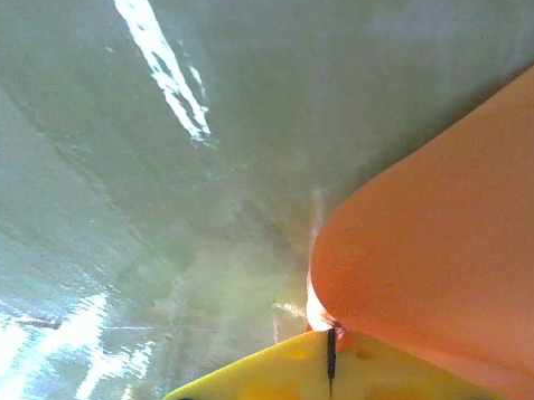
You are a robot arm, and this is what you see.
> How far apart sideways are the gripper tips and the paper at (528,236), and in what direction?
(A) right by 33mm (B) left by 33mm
A
